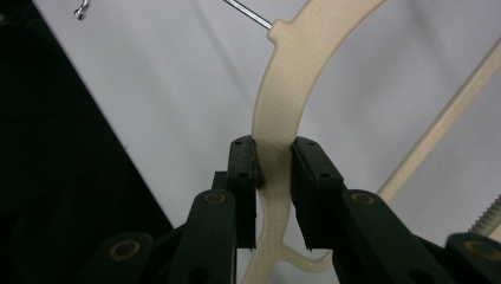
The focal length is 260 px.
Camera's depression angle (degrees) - 79°
